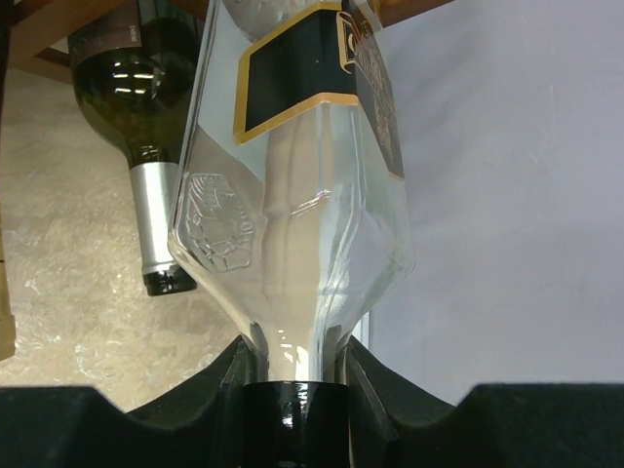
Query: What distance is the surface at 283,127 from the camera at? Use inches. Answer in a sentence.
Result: That's 4.7 inches.
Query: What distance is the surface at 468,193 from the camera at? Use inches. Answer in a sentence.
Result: That's 10.9 inches.
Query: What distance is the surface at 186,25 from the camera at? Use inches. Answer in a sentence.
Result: That's 8.8 inches.
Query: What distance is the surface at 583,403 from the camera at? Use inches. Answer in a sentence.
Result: That's 1.3 inches.
